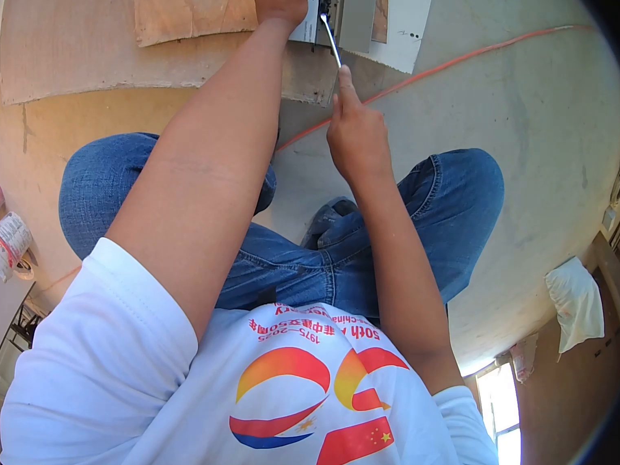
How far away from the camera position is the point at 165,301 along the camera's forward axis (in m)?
0.10

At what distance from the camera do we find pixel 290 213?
2.266 ft

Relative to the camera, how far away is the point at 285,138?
54.7 centimetres

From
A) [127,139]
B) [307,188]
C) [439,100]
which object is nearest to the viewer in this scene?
[127,139]

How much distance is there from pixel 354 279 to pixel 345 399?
18.8 cm

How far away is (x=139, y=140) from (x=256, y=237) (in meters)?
0.18

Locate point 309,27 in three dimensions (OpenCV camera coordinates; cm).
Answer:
(1.4, -29.1, 26.9)

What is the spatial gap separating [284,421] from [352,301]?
217 millimetres

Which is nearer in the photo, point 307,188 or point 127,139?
point 127,139

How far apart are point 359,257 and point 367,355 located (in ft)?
0.51

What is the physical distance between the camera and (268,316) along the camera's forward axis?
225 millimetres

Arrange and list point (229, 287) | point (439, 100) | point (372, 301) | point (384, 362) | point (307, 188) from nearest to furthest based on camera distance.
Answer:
point (384, 362)
point (229, 287)
point (372, 301)
point (439, 100)
point (307, 188)

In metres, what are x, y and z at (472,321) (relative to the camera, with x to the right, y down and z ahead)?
(1.034, 0.546, 1.243)

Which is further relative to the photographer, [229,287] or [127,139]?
[229,287]

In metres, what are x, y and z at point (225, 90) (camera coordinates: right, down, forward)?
(-0.063, -0.113, 0.167)

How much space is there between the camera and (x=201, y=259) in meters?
0.12

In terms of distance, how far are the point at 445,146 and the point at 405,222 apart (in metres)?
0.42

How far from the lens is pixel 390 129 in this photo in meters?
0.54

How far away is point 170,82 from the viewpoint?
34.6 centimetres

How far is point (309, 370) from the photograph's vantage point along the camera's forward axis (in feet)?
0.58

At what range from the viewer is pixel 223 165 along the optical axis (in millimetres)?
155

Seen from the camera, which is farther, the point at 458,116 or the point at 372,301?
the point at 458,116

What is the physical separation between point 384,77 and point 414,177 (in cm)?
26.2
